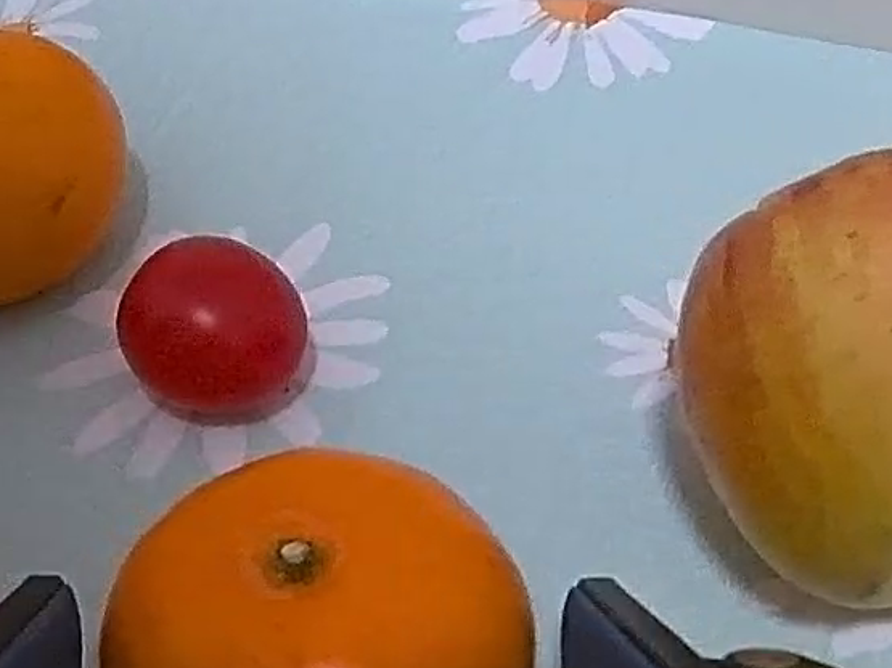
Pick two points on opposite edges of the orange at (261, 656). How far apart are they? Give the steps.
Physical span: about 4.8 cm
Endpoints: (100, 656), (534, 656)
Span in pixels = 534 - 100 = 434 px
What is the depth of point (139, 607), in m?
0.127
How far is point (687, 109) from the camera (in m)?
0.256
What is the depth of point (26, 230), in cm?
22.0
